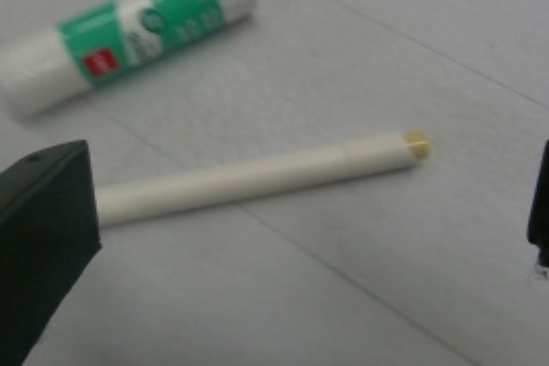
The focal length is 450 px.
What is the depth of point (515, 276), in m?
0.14
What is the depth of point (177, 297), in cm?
14.8
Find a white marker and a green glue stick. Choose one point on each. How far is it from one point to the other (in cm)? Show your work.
White marker: at (149, 198), depth ≈ 15.2 cm
Green glue stick: at (66, 60), depth ≈ 15.9 cm
Gap across the image ≈ 5.7 cm
Depth gap = 15.9 − 15.2 = 0.7 cm
Total distance = √(gap across the image² + depth gap²) = √(5.7² + 0.7²) = 5.7 cm
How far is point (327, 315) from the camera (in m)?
0.14
